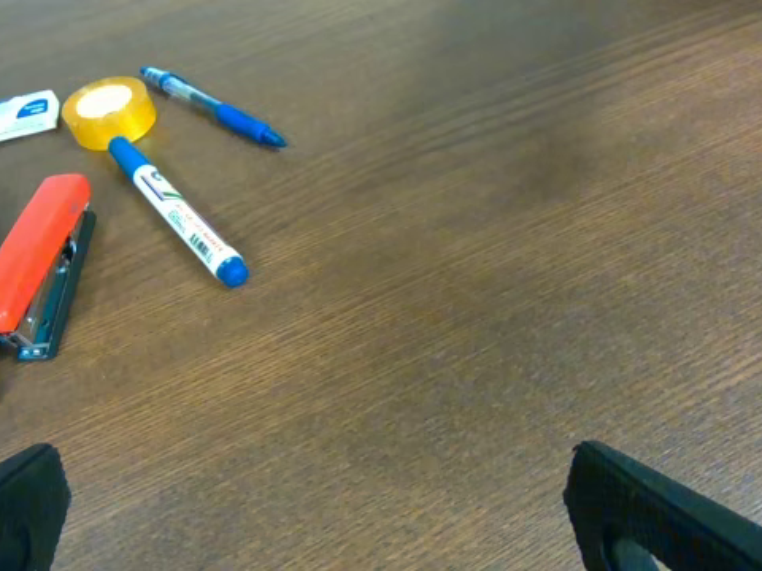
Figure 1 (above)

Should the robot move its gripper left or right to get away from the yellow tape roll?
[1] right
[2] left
[1]
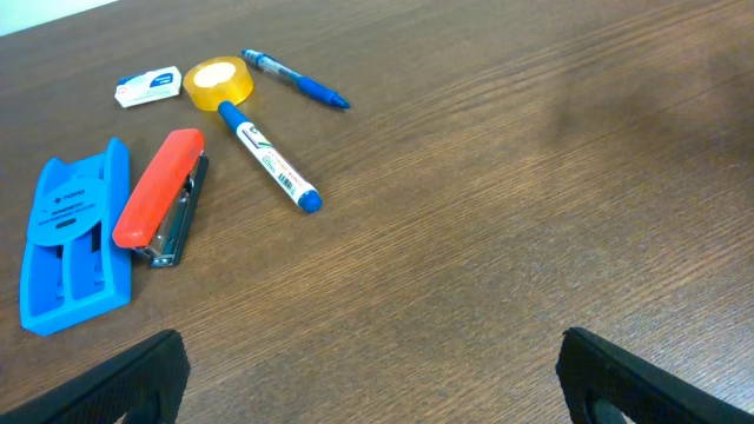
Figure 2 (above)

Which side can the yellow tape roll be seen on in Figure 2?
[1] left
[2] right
[1]
